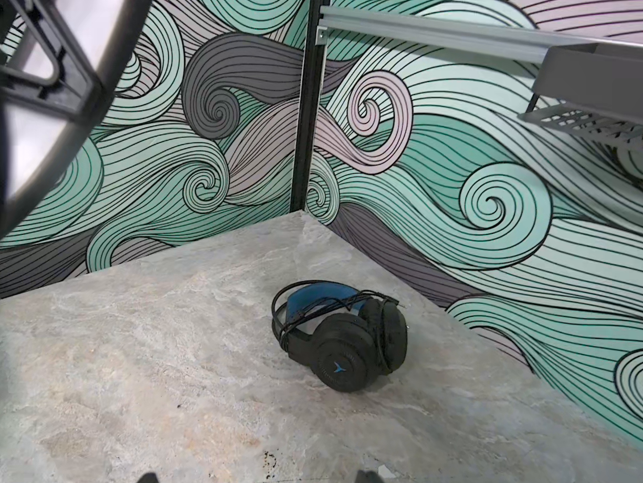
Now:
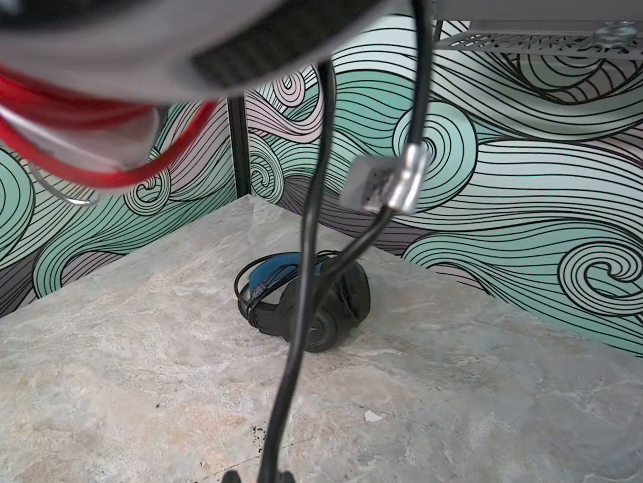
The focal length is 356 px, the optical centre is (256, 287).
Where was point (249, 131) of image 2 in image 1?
[314, 149]
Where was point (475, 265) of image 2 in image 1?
[524, 339]
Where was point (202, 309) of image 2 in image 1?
[237, 319]
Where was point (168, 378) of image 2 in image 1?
[193, 381]
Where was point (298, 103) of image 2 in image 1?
[370, 133]
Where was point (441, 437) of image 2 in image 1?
out of view
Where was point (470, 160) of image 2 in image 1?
[540, 231]
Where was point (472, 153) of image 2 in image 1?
[544, 225]
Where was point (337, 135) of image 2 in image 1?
[403, 174]
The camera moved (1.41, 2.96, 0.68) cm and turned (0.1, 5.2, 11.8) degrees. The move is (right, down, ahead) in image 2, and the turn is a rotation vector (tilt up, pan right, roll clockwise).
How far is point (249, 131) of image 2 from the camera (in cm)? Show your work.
In image 1: (314, 149)
Lens distortion: small, but non-square pixels can throw off triangulation
Estimated depth ≈ 86.2 cm
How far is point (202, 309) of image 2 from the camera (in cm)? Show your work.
In image 1: (237, 319)
Lens distortion: small
Without the rotation = (237, 319) rotated by (-0.1, -5.2, -11.8) degrees = (212, 326)
Parallax in y = 326 - 309 = 17 px
Pixels from centre = 326 - 287 = 39 px
Depth = (focal length * move down - pixels from centre * move ahead) / parallax = (356 * 2.96 - 39 * 0.68) / 17 = (1053.76 - 26.52) / 17 = 1027.24 / 17 = 60.4 cm
